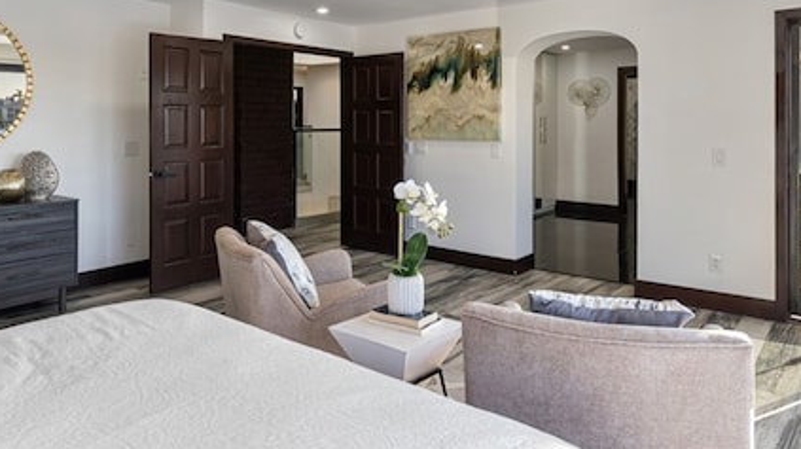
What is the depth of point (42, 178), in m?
4.352
